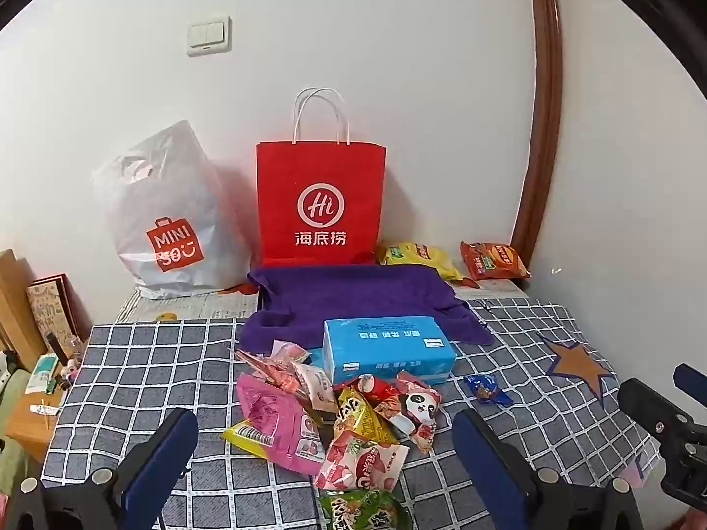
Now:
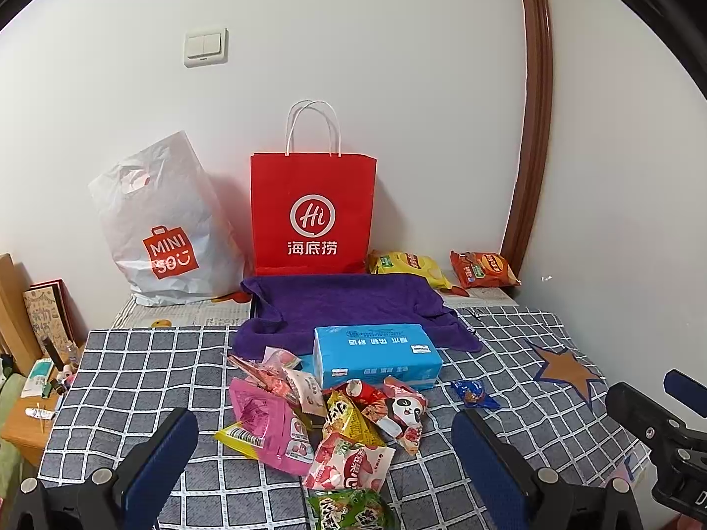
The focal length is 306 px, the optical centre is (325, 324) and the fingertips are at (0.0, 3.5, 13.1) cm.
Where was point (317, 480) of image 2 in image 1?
[328, 479]
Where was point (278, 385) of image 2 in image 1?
[287, 380]
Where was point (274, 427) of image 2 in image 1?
[284, 425]
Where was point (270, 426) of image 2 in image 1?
[279, 424]
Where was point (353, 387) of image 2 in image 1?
[365, 383]
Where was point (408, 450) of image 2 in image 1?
[421, 448]
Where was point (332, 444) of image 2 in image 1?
[344, 443]
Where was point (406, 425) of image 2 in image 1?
[420, 422]
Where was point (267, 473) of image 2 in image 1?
[276, 473]
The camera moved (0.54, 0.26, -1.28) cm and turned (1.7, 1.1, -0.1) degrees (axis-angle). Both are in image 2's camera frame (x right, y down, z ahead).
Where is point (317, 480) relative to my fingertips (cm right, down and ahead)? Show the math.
In image 1: (328, 479)
Lens distortion: large, but it mostly cancels out here
Without the rotation = (328, 479) rotated by (-1.7, -1.1, 0.1) degrees = (322, 491)
Disparity in y = 491 - 480 = 11 px
Pixels from centre = 491 - 324 = 167 px
Depth = (focal length * move down - pixels from centre * move ahead) / disparity = (306 * 0.26 - 167 * (-1.28)) / 11 = (79.56 - (-213.76)) / 11 = 293.32 / 11 = 26.7 cm
Right of the camera: about -0.8 cm
Down from the camera: about 15.0 cm
From the fingertips = (right, down, depth) - fingertips = (-0.8, 15.0, 26.7) - (0.0, 3.5, 13.1) = (-0.8, 11.5, 13.6) cm
If I closed now, would that point be between the fingertips? no
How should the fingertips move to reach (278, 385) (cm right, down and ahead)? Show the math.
In image 1: (287, 380)
Lens distortion: small
Without the rotation = (287, 380) rotated by (-1.7, -1.1, 0.1) degrees = (281, 390)
Disparity in y = 390 - 385 = 5 px, too small to triangulate
Depth by eye: about 36.0 cm
Right of the camera = (x - centre x) * depth / focal length = (278 - 325) * 36.0 / 306 = -5.5 cm
Down from the camera = (y - centre y) * depth / focal length = (385 - 324) * 36.0 / 306 = 7.2 cm
From the fingertips = (right, down, depth) - fingertips = (-5.5, 7.2, 36.0) - (0.0, 3.5, 13.1) = (-5.5, 3.7, 22.9) cm
If I closed now, would that point be between the fingertips? no
